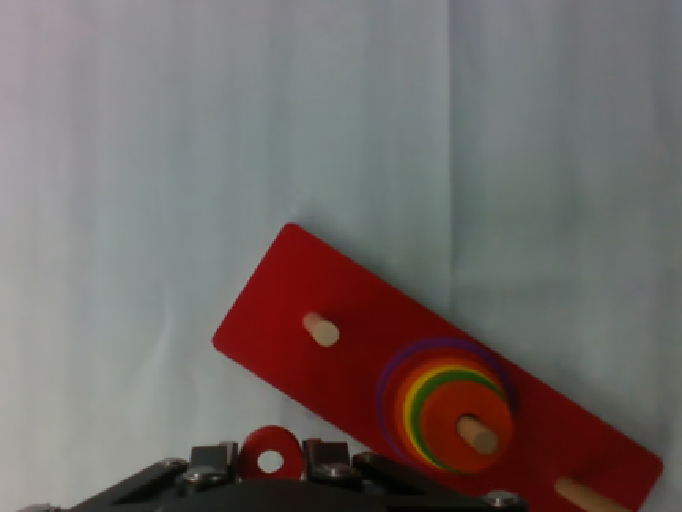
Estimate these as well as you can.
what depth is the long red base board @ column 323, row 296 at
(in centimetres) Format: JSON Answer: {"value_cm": 28.1}
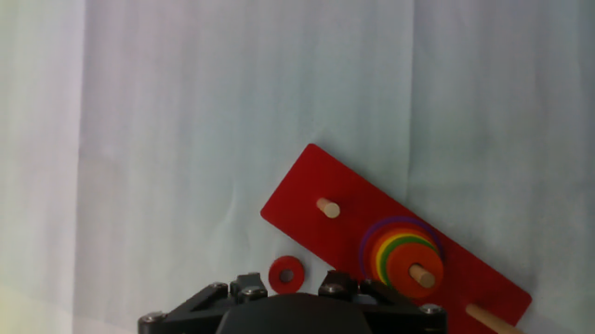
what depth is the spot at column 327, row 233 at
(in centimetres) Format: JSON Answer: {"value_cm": 27.1}
